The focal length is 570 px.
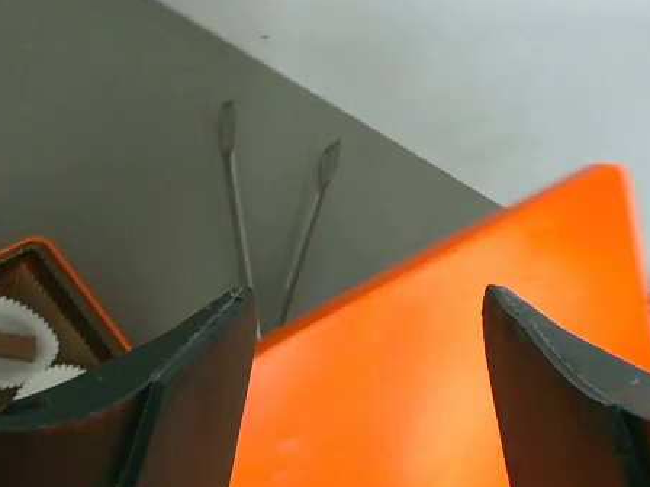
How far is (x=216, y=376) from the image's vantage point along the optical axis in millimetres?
117

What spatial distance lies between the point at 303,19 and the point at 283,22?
2.5 cm

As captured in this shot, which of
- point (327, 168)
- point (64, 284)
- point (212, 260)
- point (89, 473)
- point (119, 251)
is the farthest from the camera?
point (327, 168)

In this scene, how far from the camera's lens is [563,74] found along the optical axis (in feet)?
1.983

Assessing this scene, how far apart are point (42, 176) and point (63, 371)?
0.175 meters

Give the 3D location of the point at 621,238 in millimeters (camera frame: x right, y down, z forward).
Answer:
(191, -3, 352)

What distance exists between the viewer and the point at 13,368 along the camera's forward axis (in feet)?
1.440

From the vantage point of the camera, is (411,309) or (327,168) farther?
(327,168)

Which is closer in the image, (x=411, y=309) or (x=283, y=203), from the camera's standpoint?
(x=411, y=309)

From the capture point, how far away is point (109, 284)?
20.19 inches

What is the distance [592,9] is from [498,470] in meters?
0.436

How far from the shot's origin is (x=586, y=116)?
653 millimetres

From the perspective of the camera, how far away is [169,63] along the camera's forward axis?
60.9cm

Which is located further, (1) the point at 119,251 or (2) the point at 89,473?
(1) the point at 119,251

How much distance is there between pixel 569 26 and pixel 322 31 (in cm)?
25.9

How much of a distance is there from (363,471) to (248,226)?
13.55 inches

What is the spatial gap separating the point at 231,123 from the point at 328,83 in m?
0.141

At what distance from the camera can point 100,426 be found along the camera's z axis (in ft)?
0.227

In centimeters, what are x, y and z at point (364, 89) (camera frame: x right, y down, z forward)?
(4.9, -19.0, 69.1)

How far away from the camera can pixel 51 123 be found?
0.526 m

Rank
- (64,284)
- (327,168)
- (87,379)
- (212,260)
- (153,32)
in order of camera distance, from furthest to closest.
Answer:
1. (327,168)
2. (153,32)
3. (212,260)
4. (64,284)
5. (87,379)

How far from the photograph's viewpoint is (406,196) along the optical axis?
29.38 inches

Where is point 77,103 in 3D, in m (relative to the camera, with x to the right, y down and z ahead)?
(-0.232, -0.132, 0.544)
